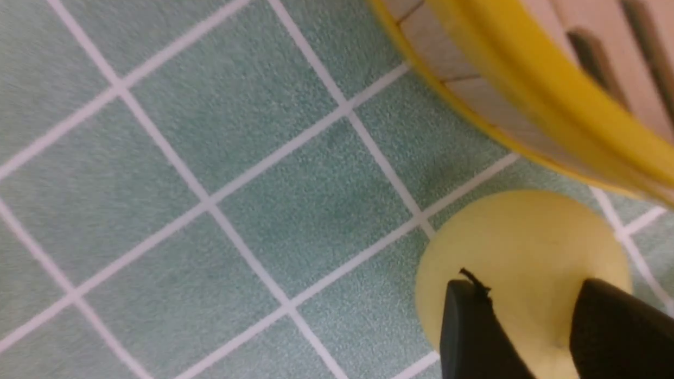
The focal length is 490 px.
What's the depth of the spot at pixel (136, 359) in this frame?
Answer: Roughly 14.9 cm
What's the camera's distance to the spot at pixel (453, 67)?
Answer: Roughly 10.6 cm
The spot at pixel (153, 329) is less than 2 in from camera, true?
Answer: No
